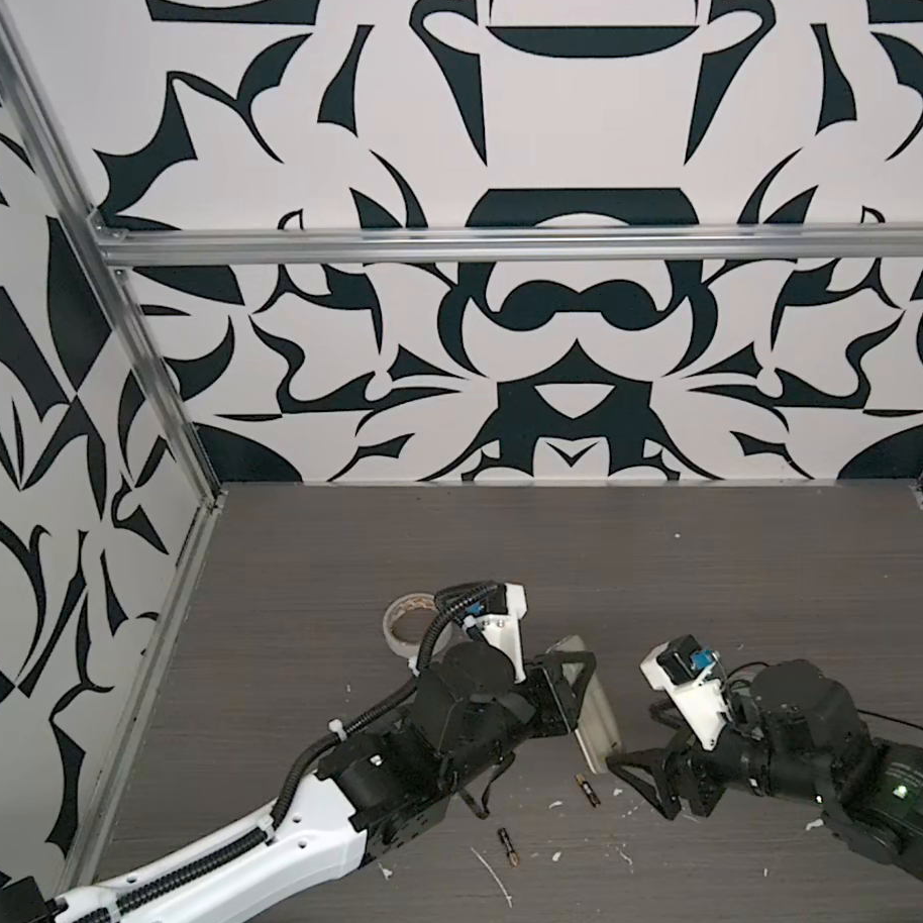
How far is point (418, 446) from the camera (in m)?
1.211
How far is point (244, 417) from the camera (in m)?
1.176
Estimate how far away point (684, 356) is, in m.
1.104
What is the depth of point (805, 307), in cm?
104.1
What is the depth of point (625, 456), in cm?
123.2
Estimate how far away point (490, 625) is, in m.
0.679
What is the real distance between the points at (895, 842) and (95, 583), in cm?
94.8
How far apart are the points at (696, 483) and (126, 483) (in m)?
0.856
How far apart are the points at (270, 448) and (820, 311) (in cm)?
84.5
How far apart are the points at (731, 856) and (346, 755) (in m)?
0.507
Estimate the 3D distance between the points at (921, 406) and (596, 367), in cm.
50.5
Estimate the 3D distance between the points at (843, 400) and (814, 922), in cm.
72.6
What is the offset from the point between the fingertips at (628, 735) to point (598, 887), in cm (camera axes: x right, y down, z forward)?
-2.1, 19.1, 10.7
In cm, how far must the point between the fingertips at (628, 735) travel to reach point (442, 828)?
22.3
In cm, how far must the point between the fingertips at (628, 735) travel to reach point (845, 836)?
23.1
